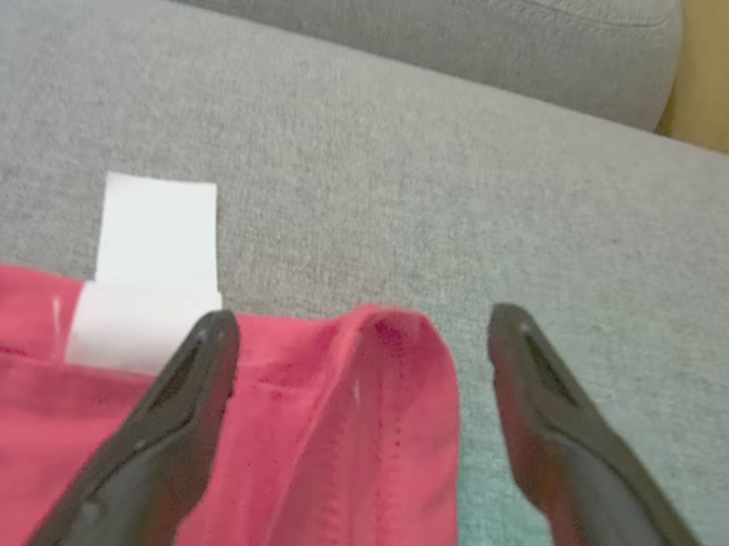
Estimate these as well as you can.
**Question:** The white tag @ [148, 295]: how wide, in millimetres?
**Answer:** Approximately 26 mm

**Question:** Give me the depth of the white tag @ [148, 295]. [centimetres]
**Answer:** Approximately 12.0 cm

